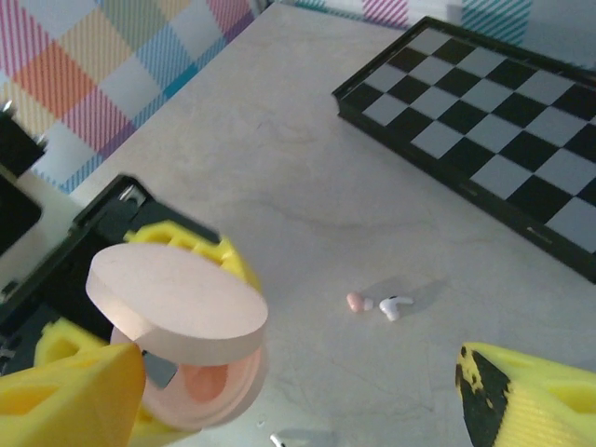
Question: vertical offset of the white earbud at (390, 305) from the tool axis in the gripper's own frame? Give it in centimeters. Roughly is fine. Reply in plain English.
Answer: The up/down move of the end effector in its own frame that lines it up with the white earbud at (390, 305) is 16 centimeters down.

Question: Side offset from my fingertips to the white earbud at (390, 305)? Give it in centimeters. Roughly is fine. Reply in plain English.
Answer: In the left-right direction, the white earbud at (390, 305) is displaced from the claw by 9 centimeters right.

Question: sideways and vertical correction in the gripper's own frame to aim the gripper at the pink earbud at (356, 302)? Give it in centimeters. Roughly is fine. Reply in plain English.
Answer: In the end effector's frame, pointing the fingers straight at the pink earbud at (356, 302) calls for a shift of 6 centimeters right and 16 centimeters down.

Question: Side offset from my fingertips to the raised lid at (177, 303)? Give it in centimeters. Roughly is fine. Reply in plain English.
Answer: In the left-right direction, the raised lid at (177, 303) is displaced from the claw by 3 centimeters left.

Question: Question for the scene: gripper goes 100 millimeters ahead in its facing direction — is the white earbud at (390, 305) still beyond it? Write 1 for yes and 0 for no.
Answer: 1

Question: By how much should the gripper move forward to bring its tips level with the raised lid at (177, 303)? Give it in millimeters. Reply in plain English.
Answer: Along the tool axis, the raised lid at (177, 303) sits beyond the tool tip by 13 millimeters.

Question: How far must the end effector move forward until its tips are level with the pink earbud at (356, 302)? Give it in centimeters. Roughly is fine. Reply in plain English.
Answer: The remaining forward travel before the fingers are even with the pink earbud at (356, 302) is 23 centimeters.

